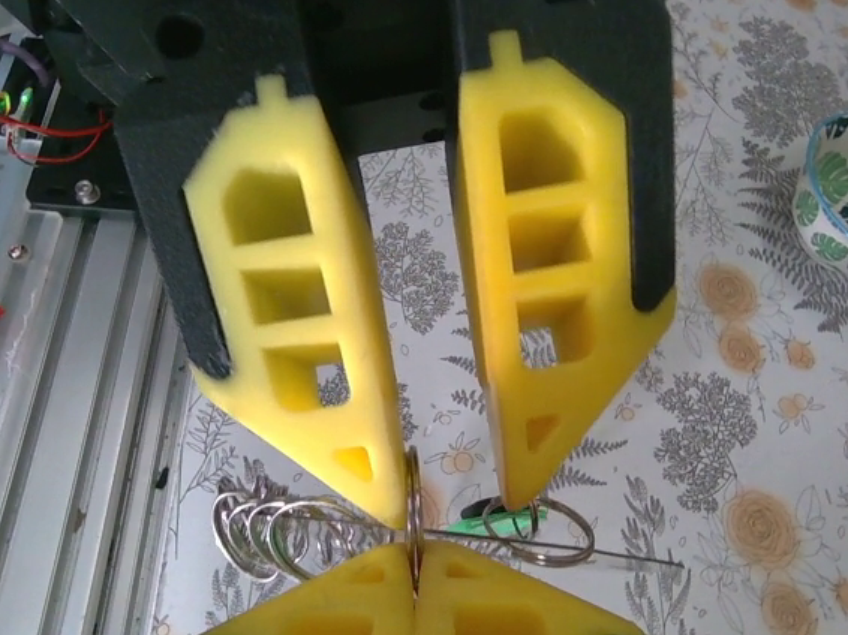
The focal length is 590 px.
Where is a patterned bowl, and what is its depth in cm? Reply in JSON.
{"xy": [826, 216], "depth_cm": 33.9}
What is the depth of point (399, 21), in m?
0.09
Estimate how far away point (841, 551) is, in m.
0.31
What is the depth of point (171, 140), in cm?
7.4
